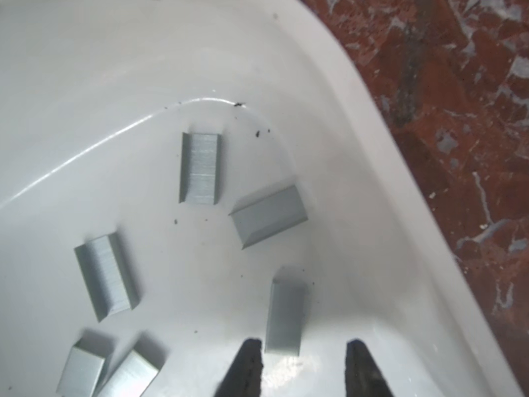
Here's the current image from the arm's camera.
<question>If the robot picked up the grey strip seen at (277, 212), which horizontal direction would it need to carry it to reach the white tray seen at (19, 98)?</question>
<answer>left</answer>
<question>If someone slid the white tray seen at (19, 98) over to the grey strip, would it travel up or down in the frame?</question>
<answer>down</answer>
